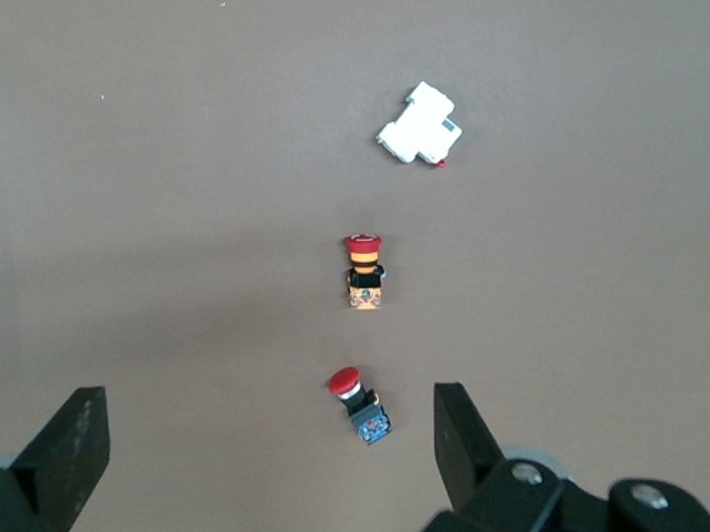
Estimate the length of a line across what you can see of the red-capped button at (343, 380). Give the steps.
True span ≈ 3.8 cm
Endpoints: (332, 392), (357, 368)
Span in pixels = sqrt((357 - 332)^2 + (392 - 368)^2) = 35 px
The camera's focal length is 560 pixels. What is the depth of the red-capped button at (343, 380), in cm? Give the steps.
Depth = focal length * true span / span in pixels = 560 * 3.8 / 35 = 60.8 cm
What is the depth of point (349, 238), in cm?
60.2
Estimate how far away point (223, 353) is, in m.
0.629
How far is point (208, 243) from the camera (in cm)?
62.1
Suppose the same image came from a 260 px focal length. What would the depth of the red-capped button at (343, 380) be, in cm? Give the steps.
Depth = focal length * true span / span in pixels = 260 * 3.8 / 35 = 28.2 cm
